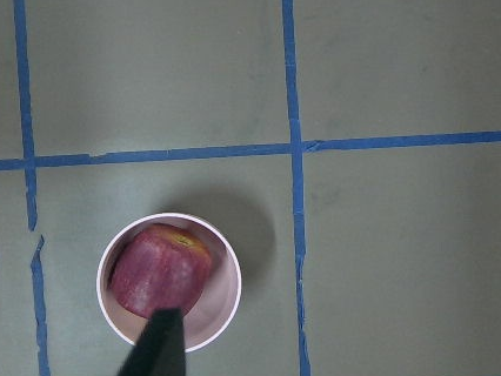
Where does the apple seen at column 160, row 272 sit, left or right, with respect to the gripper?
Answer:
left
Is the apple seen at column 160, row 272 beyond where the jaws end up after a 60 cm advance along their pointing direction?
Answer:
no
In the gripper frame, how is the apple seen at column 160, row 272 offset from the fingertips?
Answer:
left by 13.8 cm, down by 10.1 cm, forward by 29.2 cm
